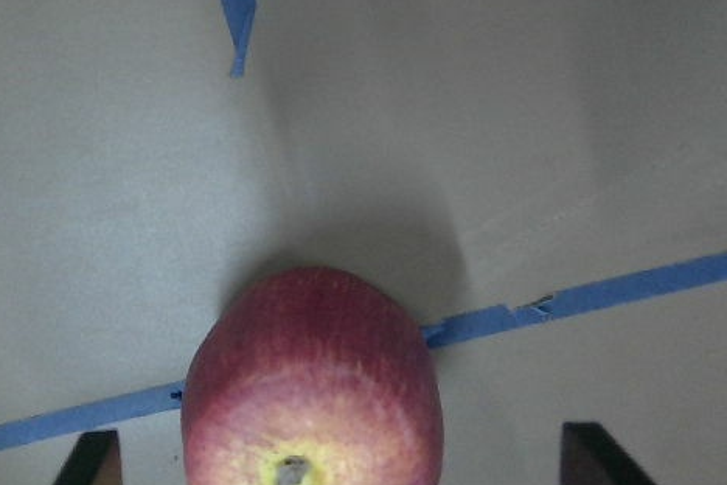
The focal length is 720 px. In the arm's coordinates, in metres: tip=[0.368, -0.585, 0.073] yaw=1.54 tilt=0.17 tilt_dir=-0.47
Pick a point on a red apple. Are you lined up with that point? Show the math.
Red apple: pixel (313, 408)
Where the gripper would land: (337, 399)
Error right in the picture ≈ -0.006 m
Error up in the picture ≈ -0.003 m
Picture right, in the arm's axes = (cos(yaw), sin(yaw)) = (cos(1.54), sin(1.54)) = (0.031, 1.000)
Picture up, in the arm's axes = (-sin(yaw), cos(yaw)) = (-1.000, 0.031)
Move = error right × picture right + error up × picture up = -0.006 × (0.031, 1.000) + (-0.003) × (-1.000, 0.031) = (0.003, -0.006) m
Target = tip + move = (0.368, -0.585) + (0.003, -0.006) = (0.371, -0.591) m
Distance to move = √(0.003² + (-0.006)²) = 0.007 m
Lined up (within 0.02 m)? 0.007 < 0.02, so yes
